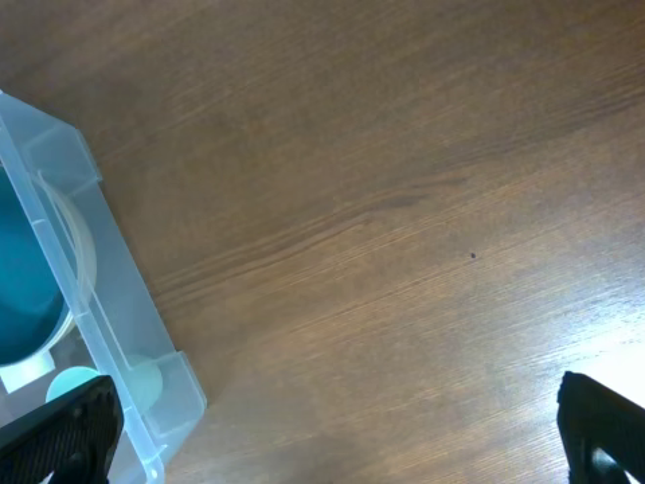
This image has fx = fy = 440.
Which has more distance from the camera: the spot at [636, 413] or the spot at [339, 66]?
the spot at [339, 66]
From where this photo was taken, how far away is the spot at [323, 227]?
0.438 m
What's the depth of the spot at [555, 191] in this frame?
0.402 m
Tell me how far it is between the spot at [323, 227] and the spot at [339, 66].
0.161 m
